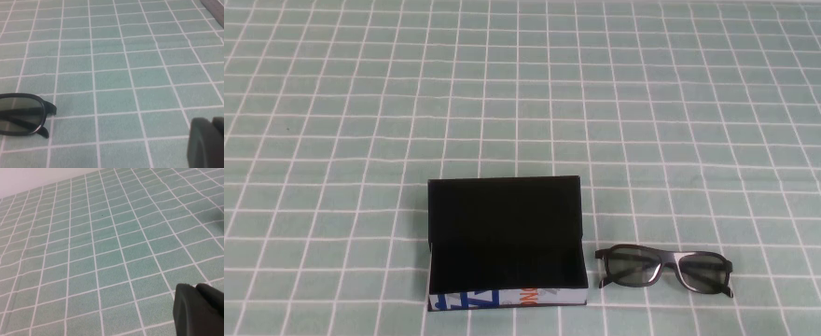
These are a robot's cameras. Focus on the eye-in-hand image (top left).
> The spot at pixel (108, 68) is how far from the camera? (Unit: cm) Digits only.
38.7
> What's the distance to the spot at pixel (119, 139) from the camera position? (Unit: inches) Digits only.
11.5
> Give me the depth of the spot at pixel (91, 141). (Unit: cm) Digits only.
29.0
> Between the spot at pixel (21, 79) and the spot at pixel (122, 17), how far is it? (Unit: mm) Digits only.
226
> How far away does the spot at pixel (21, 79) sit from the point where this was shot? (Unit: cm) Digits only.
37.3
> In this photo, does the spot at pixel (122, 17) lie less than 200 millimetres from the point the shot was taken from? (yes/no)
No
